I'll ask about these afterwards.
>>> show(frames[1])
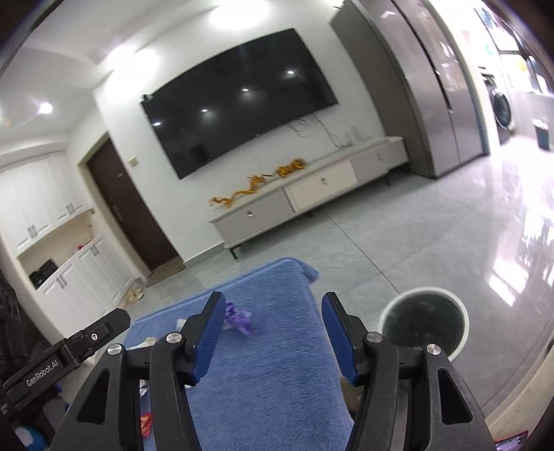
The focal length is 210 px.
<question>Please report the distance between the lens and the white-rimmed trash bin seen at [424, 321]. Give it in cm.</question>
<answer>49 centimeters.</answer>
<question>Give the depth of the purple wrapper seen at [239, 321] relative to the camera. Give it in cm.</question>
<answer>38 centimeters.</answer>
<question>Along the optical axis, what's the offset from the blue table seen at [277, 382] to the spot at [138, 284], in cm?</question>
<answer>226 centimeters.</answer>
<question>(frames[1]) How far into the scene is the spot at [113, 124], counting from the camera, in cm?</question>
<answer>143 centimeters.</answer>
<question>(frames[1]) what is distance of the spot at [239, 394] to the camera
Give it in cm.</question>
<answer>27 centimeters.</answer>
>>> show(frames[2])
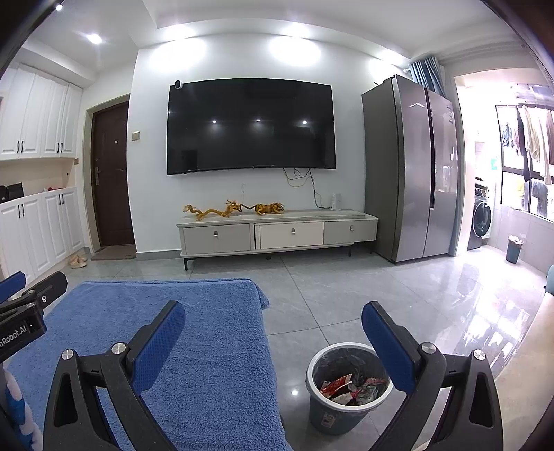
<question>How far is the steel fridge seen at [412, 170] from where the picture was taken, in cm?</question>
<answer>146 centimeters.</answer>
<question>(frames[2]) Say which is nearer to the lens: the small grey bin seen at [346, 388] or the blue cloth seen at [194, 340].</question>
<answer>The blue cloth.</answer>
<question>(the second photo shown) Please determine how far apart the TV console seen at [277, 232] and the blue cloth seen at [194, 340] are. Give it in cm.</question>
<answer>147 centimeters.</answer>
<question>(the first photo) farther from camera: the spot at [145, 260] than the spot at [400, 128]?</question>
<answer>Yes.</answer>
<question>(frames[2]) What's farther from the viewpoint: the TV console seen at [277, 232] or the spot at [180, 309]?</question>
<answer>The TV console seen at [277, 232].</answer>
